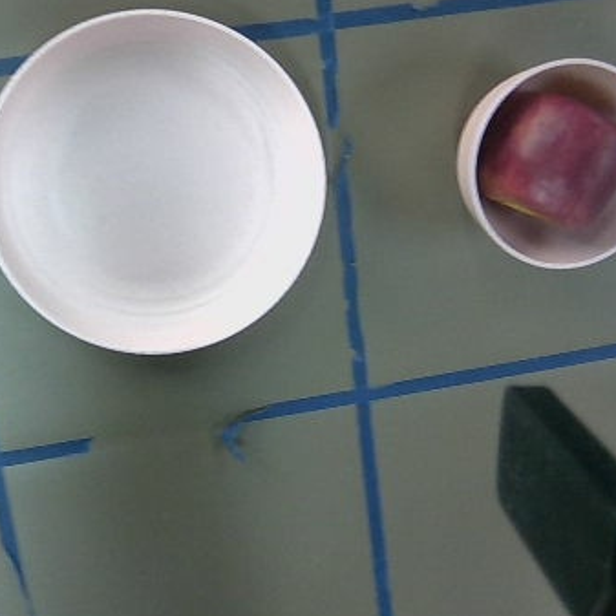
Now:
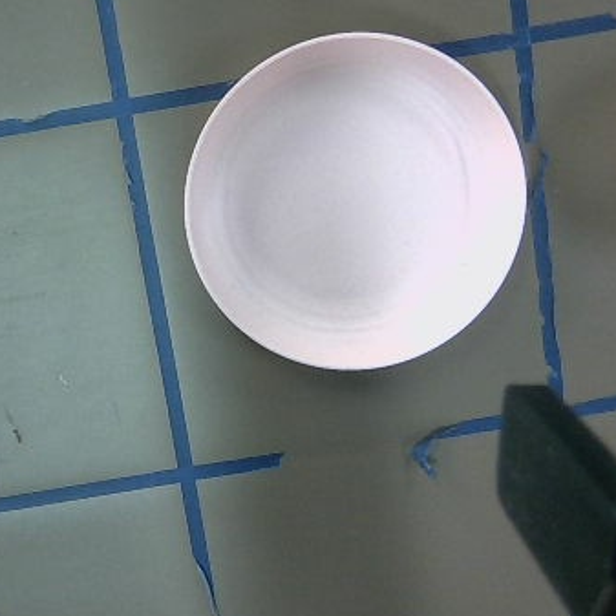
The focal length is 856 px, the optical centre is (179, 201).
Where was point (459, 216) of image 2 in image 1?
[263, 200]
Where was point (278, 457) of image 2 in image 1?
[87, 443]
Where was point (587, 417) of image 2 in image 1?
[387, 399]
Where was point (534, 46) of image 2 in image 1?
[337, 32]
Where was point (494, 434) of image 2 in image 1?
[305, 418]
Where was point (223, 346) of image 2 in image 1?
[26, 330]
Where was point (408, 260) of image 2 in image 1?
[213, 243]
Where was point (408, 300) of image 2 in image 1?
[212, 284]
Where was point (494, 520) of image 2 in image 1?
[297, 500]
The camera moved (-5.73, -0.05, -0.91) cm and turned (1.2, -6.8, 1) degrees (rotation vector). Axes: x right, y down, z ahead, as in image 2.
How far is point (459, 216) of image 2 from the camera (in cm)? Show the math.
Match in image 1: (263, 200)
Lens distortion: small
Without the rotation = (263, 200) rotated by (-1.2, 6.8, -1) degrees = (367, 216)
Disparity in x = 367 - 459 = -92 px
Pixels from centre = 367 - 179 = 188 px
Depth = (focal length * move right - pixels from centre * move ahead) / disparity = (856 * (-5.73) - 188 * (-0.91)) / (-92) = (-4904.88 - (-171.08)) / (-92) = -4733.8 / (-92) = 51.5 cm
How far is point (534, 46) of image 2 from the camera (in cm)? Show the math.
Match in image 1: (337, 32)
Lens distortion: small
Without the rotation = (337, 32) rotated by (-1.2, 6.8, -1) degrees = (441, 42)
Disparity in x = 441 - 534 = -93 px
Pixels from centre = 441 - 179 = 262 px
Depth = (focal length * move right - pixels from centre * move ahead) / disparity = (856 * (-5.73) - 262 * (-0.91)) / (-93) = (-4904.88 - (-238.42)) / (-93) = -4666.46 / (-93) = 50.2 cm
